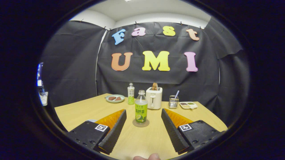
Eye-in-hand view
Q: how far between the table at pixel [89, 111] and the coaster at pixel [141, 125]
A: 35.8 centimeters
Q: the bottle at pixel [141, 109], width
A: 5.4 centimeters
